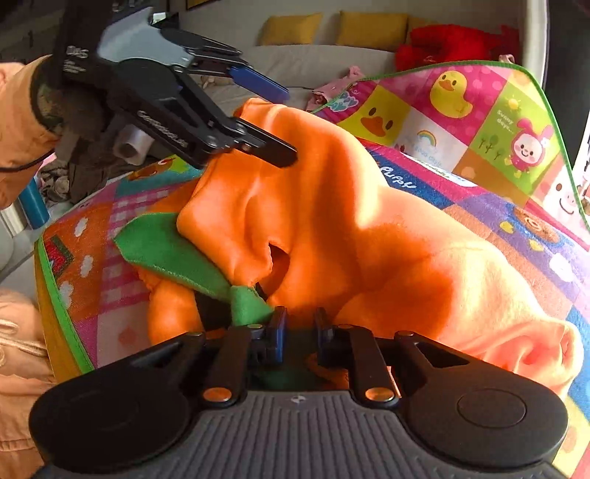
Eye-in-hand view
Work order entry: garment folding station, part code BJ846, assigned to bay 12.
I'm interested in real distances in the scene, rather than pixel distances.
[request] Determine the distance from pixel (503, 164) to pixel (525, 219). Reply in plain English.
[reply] The distance separating pixel (503, 164) and pixel (525, 219) is roughly 297 mm.
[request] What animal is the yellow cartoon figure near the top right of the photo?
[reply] A duck
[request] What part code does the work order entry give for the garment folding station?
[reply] The part code given is BJ846.
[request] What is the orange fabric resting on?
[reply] A colorful patterned play mat
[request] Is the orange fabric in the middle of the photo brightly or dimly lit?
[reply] The orange fabric is brightly lit.
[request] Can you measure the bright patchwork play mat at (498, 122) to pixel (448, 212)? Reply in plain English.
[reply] Between the bright patchwork play mat at (498, 122) and pixel (448, 212), the distance is 380 mm.
